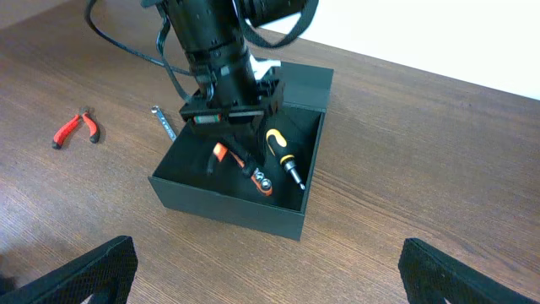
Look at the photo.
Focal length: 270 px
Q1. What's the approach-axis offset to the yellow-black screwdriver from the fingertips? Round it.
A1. 35 cm.

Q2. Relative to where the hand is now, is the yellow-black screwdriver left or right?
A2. Right.

